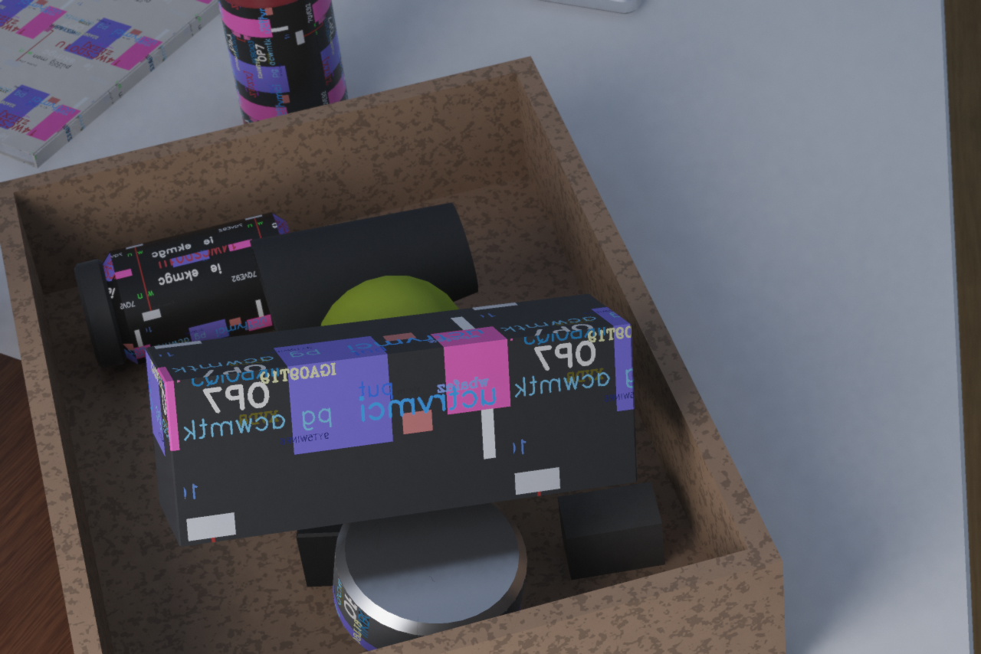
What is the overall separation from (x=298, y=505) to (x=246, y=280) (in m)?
0.236

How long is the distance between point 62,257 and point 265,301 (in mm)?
137

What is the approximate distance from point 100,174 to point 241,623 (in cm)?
28.5

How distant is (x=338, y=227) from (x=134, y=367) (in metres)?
0.157

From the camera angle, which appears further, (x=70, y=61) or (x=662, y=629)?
(x=70, y=61)

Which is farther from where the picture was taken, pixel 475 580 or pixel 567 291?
pixel 567 291

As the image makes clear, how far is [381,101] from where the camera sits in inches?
51.89

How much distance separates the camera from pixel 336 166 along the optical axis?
1.334 m

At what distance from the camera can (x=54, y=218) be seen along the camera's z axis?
1307mm

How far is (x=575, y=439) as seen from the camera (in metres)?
1.070

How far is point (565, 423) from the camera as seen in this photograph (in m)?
1.067

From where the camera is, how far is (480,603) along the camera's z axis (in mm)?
1058

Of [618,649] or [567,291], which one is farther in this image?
[567,291]

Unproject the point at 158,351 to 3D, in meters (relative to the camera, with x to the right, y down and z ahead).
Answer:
(-0.144, 0.010, 1.061)

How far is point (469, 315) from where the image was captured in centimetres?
109.3

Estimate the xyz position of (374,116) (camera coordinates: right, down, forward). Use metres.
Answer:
(-0.063, -0.114, 1.320)

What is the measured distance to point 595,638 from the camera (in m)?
1.039
